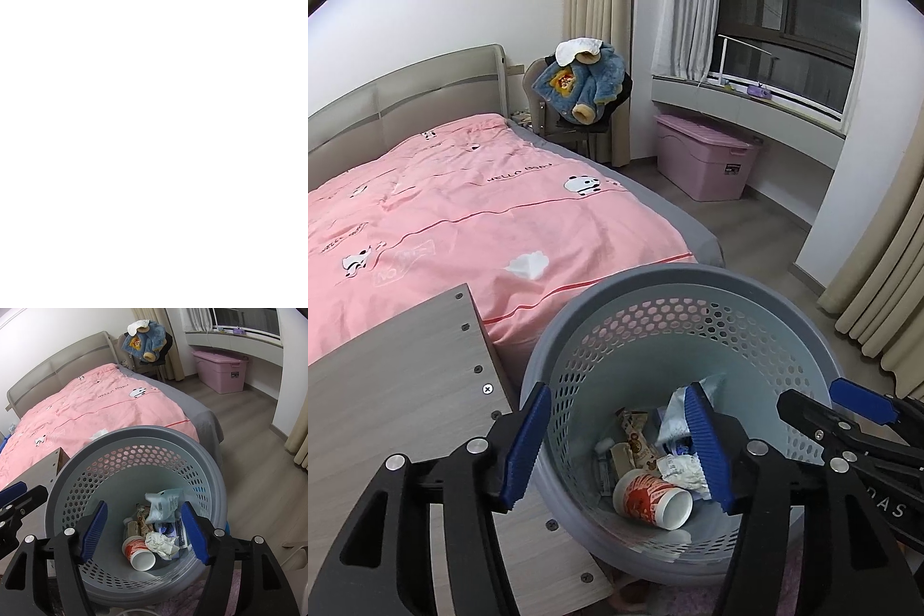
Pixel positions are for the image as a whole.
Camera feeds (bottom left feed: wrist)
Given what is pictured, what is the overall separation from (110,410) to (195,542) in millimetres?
562

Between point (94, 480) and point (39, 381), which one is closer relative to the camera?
point (94, 480)

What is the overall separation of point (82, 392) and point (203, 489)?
3.813 feet

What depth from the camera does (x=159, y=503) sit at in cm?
30.7

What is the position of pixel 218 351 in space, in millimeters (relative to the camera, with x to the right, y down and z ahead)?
(913, -1516, 1422)

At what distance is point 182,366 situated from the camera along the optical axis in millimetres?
1750

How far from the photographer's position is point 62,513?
0.662 feet

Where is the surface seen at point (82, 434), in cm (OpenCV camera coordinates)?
(-24.9, -9.7, 46.2)

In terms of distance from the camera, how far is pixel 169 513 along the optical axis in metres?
0.308

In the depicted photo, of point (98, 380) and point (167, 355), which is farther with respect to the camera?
point (167, 355)

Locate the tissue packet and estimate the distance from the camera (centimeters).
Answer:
[163, 506], 30.5 centimeters

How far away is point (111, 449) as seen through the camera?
10.40 inches

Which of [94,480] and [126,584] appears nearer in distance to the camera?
[126,584]

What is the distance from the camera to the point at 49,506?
0.179 metres

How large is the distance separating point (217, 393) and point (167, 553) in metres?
1.747

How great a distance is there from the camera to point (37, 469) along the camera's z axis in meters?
0.296

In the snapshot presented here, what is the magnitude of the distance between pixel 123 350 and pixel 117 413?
115.7cm

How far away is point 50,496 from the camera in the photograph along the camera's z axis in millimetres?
188
